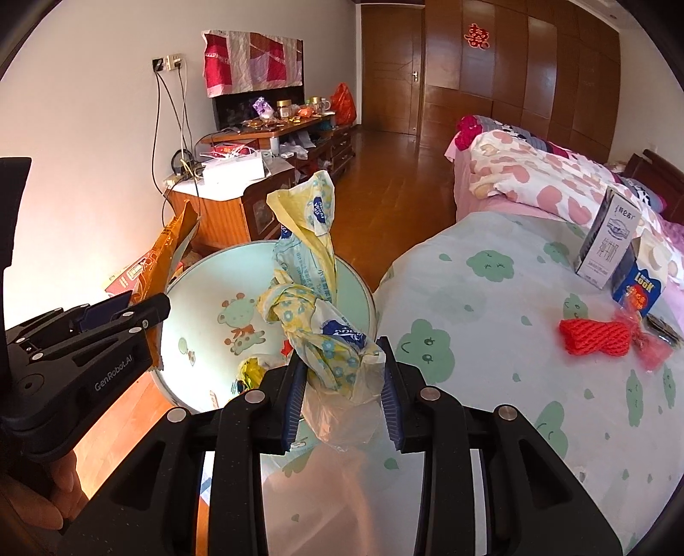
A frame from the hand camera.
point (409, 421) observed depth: 2.6 inches
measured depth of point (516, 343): 7.1 inches
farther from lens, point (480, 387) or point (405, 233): Point (405, 233)
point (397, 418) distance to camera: 2.7 inches
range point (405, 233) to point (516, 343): 49.8 inches
